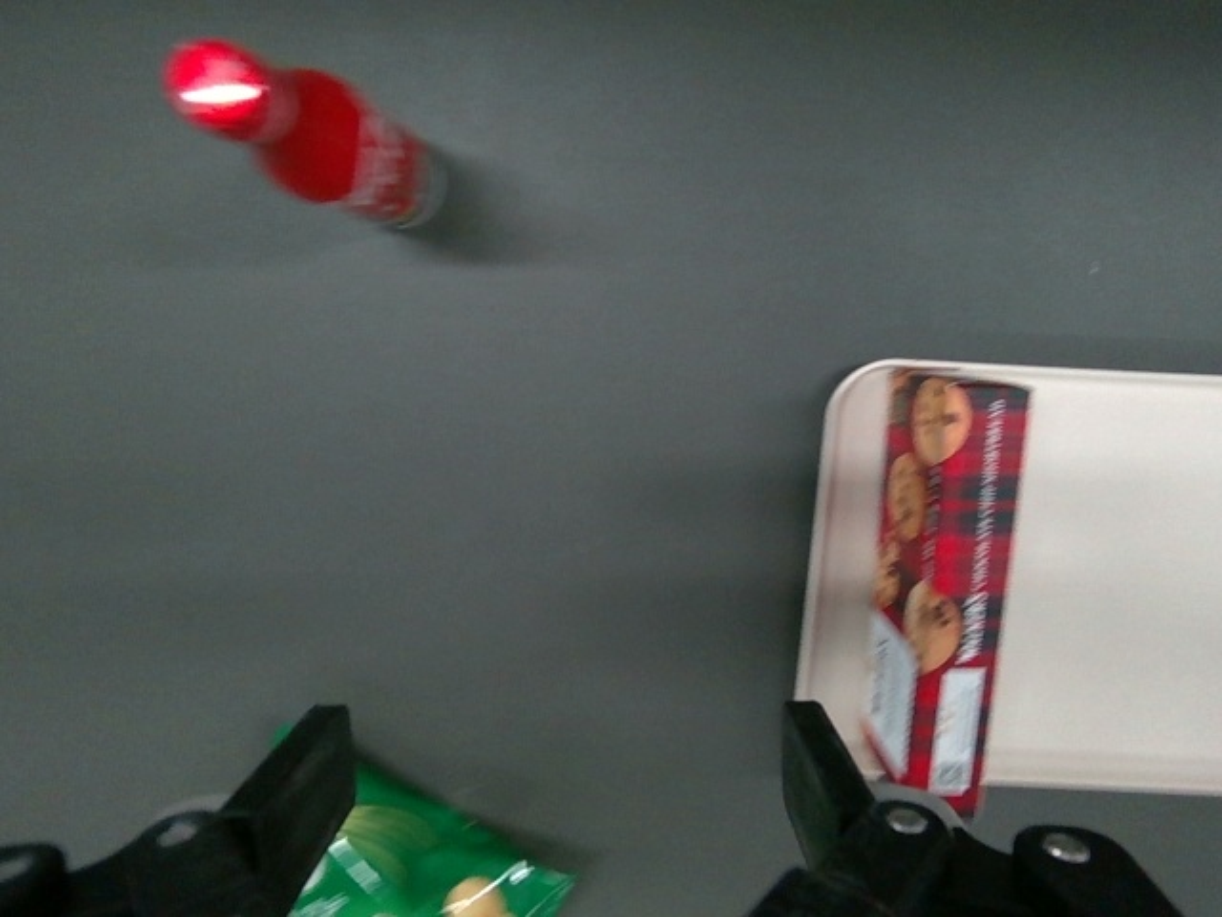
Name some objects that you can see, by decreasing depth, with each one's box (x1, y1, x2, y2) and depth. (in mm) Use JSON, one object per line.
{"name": "white tray", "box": [796, 359, 1222, 795], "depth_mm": 456}
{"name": "green snack bag", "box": [292, 762, 575, 917], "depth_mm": 449}
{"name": "red cookie box", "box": [865, 371, 1029, 816], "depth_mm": 330}
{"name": "red bottle", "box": [164, 40, 445, 227], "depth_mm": 298}

